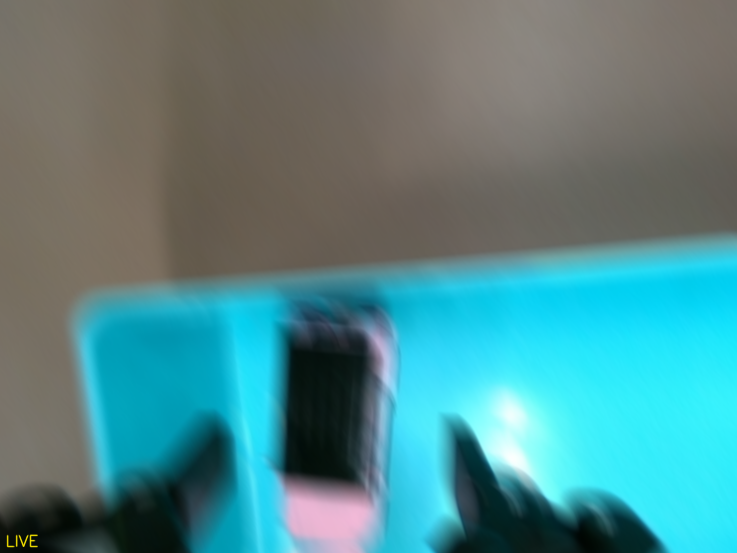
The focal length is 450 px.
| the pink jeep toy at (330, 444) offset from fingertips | 0.6 cm left, 1.4 cm down, 2.5 cm forward |
